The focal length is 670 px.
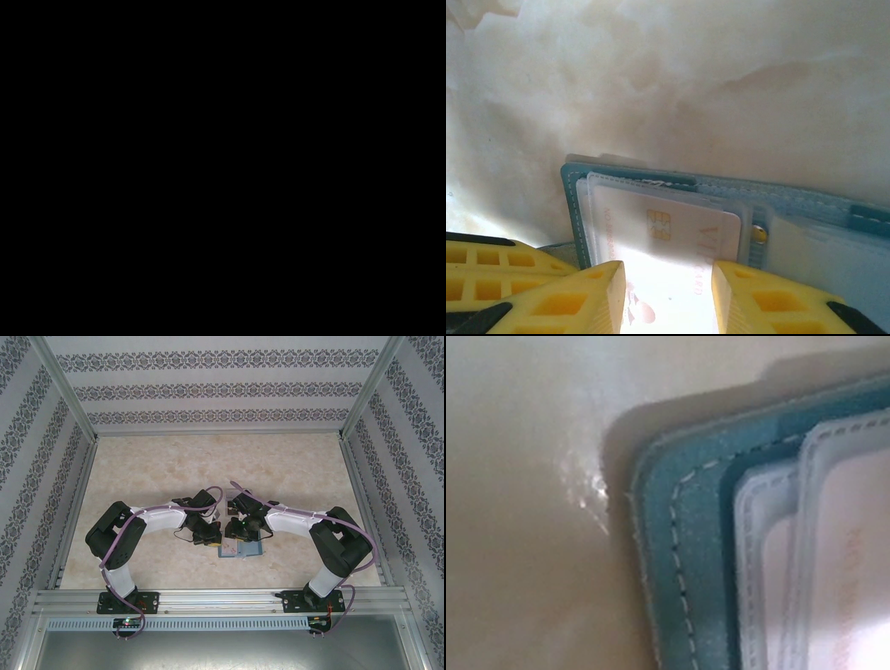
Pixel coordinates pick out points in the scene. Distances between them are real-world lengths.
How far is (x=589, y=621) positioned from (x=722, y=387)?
29 mm

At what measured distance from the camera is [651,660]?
81mm

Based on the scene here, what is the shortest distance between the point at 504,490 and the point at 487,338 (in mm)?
13

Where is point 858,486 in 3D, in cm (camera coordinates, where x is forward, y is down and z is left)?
(7.6, -0.2, -2.2)

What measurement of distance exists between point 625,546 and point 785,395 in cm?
2.4

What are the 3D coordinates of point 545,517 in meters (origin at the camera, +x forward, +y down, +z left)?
(0.068, 0.002, 0.012)

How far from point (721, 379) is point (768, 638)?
3.0 cm

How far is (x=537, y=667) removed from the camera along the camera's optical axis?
0.07 m

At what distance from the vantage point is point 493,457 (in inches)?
2.49

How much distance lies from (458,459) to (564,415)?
0.033ft

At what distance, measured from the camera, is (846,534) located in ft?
0.26

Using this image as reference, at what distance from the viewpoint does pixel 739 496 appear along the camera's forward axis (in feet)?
0.23

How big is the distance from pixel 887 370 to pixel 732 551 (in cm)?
2.9

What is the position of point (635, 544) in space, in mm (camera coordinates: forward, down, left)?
(74, 5, 3)

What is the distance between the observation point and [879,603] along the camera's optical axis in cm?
8.5

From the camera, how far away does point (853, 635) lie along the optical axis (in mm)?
85

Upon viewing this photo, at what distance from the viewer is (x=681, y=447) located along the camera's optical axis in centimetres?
6.9

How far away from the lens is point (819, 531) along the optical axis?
0.08m
